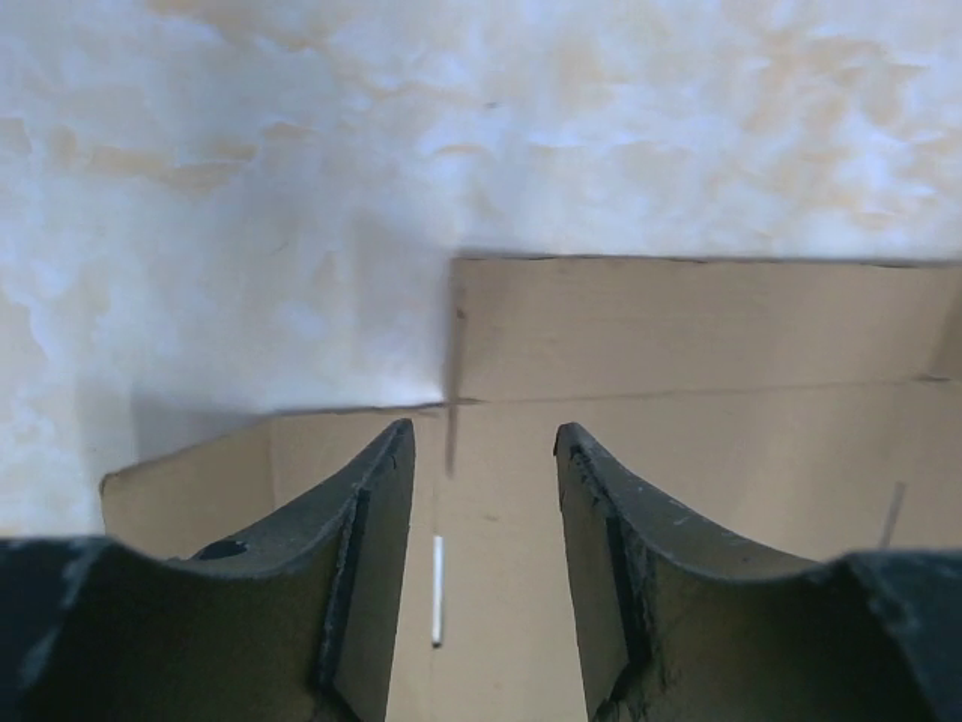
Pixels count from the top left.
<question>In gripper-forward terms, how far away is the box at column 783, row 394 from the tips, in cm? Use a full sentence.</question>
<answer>Only counting the approach direction, the box at column 783, row 394 is forward of the fingertip plane by 8.7 cm.</answer>
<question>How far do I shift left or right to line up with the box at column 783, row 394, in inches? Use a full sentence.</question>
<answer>The lateral offset of the box at column 783, row 394 from the gripper fingertips is 5.5 in to the right.</answer>
